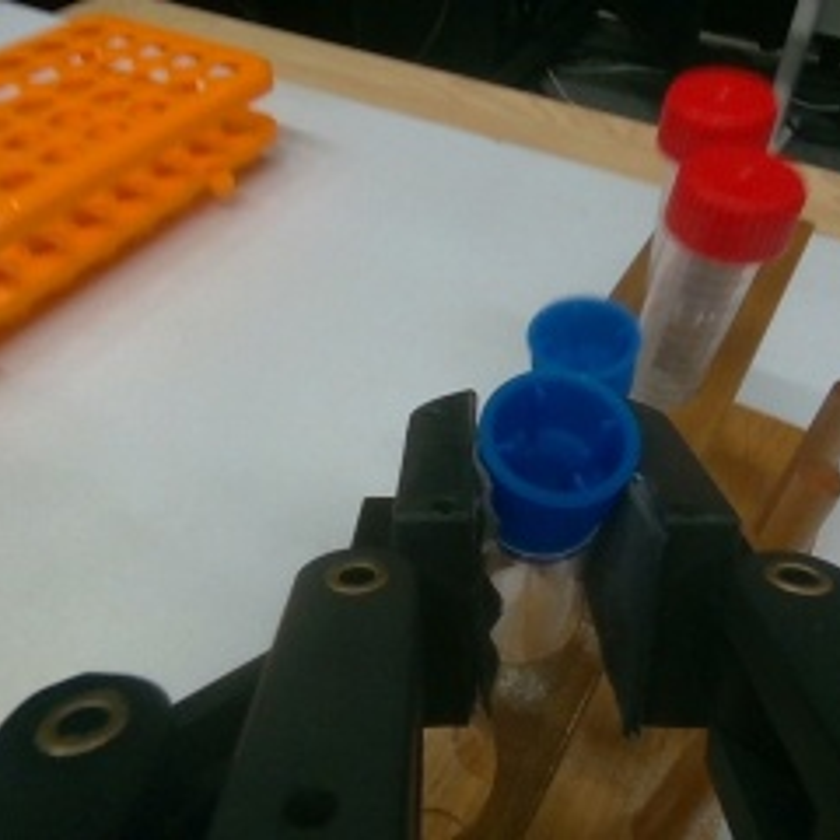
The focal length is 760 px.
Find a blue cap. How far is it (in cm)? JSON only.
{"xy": [558, 428], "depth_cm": 8.6}
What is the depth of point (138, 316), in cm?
30.0
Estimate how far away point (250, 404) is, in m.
0.268
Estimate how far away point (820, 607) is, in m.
0.066
